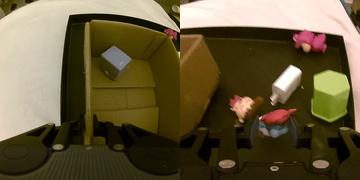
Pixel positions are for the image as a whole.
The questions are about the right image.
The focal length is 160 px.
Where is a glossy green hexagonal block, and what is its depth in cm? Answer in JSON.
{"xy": [330, 96], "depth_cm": 17.5}
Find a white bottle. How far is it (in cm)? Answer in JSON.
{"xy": [286, 87], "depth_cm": 20.9}
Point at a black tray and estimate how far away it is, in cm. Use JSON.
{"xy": [248, 58], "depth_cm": 30.0}
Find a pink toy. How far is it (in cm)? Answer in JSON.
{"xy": [309, 41], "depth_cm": 27.9}
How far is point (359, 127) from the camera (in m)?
0.188
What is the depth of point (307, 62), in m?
0.283
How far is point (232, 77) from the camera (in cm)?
27.2
